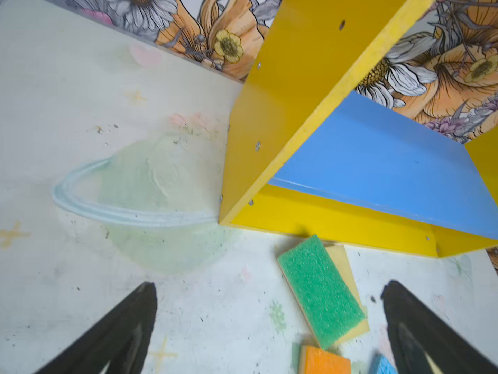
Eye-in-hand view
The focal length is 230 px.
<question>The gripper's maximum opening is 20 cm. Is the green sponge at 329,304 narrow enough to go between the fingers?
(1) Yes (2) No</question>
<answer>(1) Yes</answer>
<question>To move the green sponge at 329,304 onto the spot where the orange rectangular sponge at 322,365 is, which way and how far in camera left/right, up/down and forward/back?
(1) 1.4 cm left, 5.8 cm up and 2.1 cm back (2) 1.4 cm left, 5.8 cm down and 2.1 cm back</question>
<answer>(2) 1.4 cm left, 5.8 cm down and 2.1 cm back</answer>
